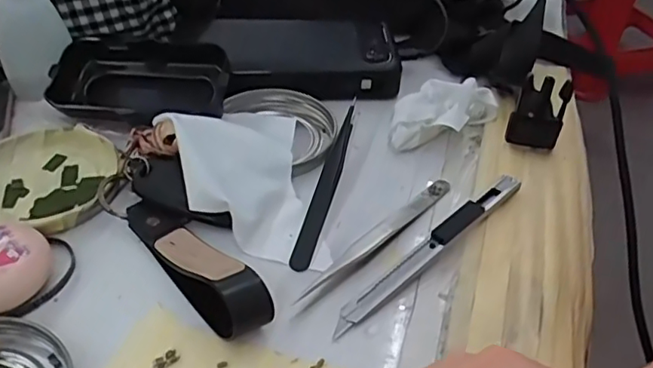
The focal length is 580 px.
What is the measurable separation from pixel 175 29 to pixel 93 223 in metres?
0.184

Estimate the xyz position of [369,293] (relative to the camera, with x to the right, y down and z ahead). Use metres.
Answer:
(0.020, 0.052, 0.275)

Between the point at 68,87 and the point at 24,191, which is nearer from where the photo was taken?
the point at 24,191

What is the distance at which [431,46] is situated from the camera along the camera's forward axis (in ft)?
1.487

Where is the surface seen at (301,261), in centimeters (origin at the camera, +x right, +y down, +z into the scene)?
(-1.2, 3.8, 29.0)

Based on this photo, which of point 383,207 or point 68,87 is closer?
point 383,207

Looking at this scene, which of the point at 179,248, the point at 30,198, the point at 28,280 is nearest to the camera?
the point at 28,280

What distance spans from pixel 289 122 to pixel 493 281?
157 mm

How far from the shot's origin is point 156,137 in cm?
31.5

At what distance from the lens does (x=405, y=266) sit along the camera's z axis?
28.7 centimetres

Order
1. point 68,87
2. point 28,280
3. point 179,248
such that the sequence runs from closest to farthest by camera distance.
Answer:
point 28,280
point 179,248
point 68,87

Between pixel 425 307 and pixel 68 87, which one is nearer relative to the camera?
pixel 425 307

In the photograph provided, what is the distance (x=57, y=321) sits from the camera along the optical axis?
0.260 metres

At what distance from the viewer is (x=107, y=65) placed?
37.8cm

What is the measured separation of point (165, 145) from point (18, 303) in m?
0.105

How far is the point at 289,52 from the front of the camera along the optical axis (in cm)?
39.4

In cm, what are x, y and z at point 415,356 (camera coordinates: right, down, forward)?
(3.9, 7.5, 25.5)

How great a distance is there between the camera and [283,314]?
264 millimetres

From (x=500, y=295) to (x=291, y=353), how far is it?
10.1 centimetres

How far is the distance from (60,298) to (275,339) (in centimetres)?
10.2

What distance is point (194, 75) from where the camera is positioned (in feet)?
1.217

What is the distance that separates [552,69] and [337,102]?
0.173 metres

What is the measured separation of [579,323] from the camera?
27.2 cm
